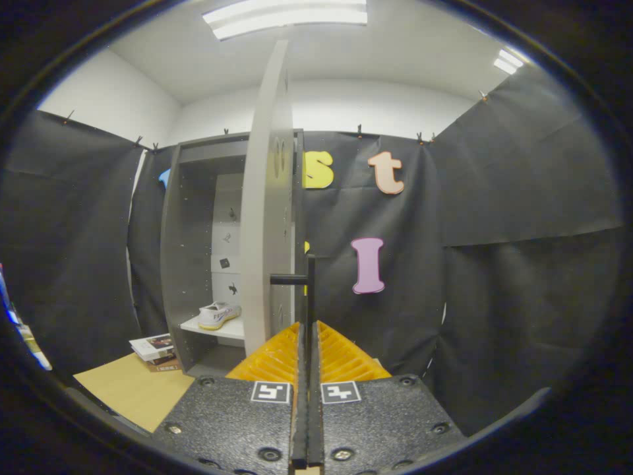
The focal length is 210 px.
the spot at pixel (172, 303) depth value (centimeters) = 50.1
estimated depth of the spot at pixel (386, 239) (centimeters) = 102.6
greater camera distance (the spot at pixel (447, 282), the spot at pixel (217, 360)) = spot at pixel (447, 282)
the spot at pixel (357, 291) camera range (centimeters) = 101.8
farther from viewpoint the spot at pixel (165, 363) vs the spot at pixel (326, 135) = spot at pixel (326, 135)
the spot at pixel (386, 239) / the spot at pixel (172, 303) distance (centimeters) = 96.3
